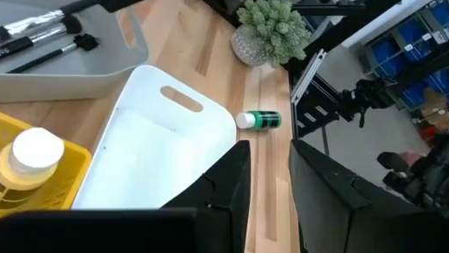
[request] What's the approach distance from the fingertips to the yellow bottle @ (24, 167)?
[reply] 4.8 cm.
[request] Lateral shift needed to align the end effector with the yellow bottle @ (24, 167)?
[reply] 14.5 cm to the left to line up with the yellow bottle @ (24, 167).
